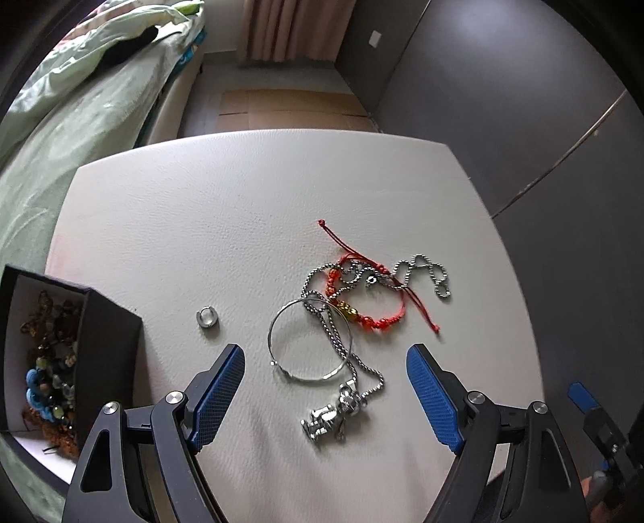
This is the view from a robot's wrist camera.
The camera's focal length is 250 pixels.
In the comparison between pixel (329, 471) and pixel (426, 393), the closer to the camera is pixel (426, 393).
In the comparison between pixel (402, 392) and pixel (245, 425), the closer to the camera is pixel (245, 425).
In the comparison between pixel (394, 427) and pixel (182, 407), the closer to the camera is pixel (182, 407).
